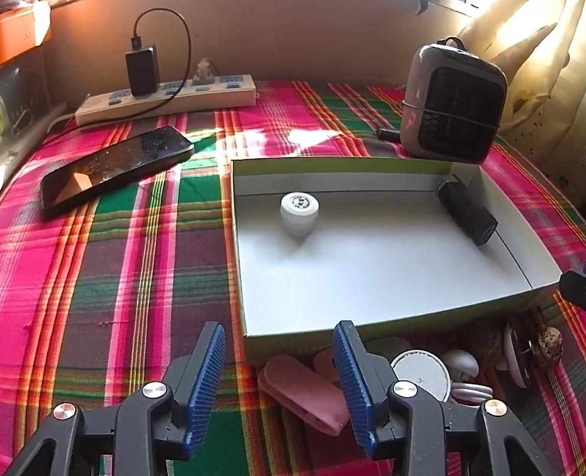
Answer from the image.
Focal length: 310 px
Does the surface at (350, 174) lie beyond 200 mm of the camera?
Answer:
Yes
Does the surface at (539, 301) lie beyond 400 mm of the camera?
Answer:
No
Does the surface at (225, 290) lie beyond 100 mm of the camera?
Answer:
Yes
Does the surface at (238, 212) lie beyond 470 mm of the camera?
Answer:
No
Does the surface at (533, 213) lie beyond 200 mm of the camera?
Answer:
Yes
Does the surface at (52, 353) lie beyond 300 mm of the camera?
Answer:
No
